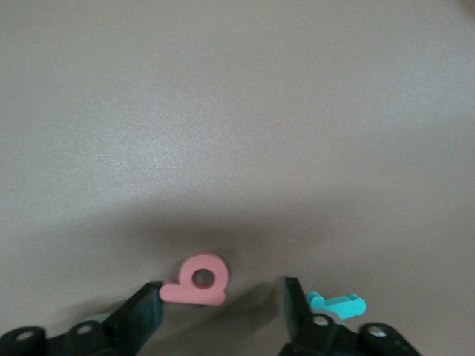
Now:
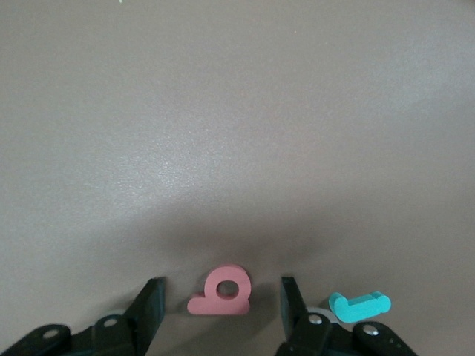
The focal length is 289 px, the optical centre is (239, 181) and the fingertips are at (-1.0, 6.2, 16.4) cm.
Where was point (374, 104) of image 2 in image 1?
[371, 107]
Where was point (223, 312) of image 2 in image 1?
[196, 301]
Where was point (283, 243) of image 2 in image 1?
[267, 237]
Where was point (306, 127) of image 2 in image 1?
[302, 122]
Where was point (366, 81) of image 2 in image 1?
[366, 84]
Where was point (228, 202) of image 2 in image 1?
[215, 189]
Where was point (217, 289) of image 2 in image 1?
[192, 277]
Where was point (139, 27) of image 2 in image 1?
out of view
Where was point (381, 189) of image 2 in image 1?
[369, 193]
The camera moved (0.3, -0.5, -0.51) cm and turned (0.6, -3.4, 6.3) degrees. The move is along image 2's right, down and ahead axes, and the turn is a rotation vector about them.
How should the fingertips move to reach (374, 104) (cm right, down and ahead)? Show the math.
Same point in image 1: (371, 107)
Lens distortion: small
With the camera's turn undone = (371, 107) rotated by (-0.6, 3.4, -6.3) degrees = (383, 93)
Shift in y = 93 - 104 = -11 px
Pixels from centre = 93 - 181 = -88 px
Depth = (focal length * move down - pixels from centre * move ahead) / shift = (289 * (-0.5) - (-88) * (-0.51)) / (-11) = (-144.5 - 44.88) / (-11) = -189.38 / (-11) = 17.2 cm
Right of the camera = (x - centre x) * depth / focal length = (374 - 239) * 17.2 / 289 = 8.0 cm
Down from the camera = (y - centre y) * depth / focal length = (104 - 181) * 17.2 / 289 = -4.6 cm
Offset = (right, down, depth) - fingertips = (8.0, -4.6, 17.2) - (-1.0, 6.2, 16.4) = (9.0, -10.8, 0.8) cm
Between the fingers? no
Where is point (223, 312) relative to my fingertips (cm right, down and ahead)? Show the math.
Same point in image 1: (196, 301)
Lens distortion: small
With the camera's turn undone = (196, 301) rotated by (-0.6, 3.4, -6.3) degrees = (227, 307)
Shift in y = 307 - 312 = -5 px, too small to triangulate
Estimated depth: about 15.0 cm
Right of the camera = (x - centre x) * depth / focal length = (223 - 239) * 15.0 / 289 = -0.8 cm
Down from the camera = (y - centre y) * depth / focal length = (312 - 181) * 15.0 / 289 = 6.8 cm
Offset = (right, down, depth) - fingertips = (-0.8, 6.8, 15.0) - (-1.0, 6.2, 16.4) = (0.2, 0.6, -1.4) cm
Between the fingers? yes
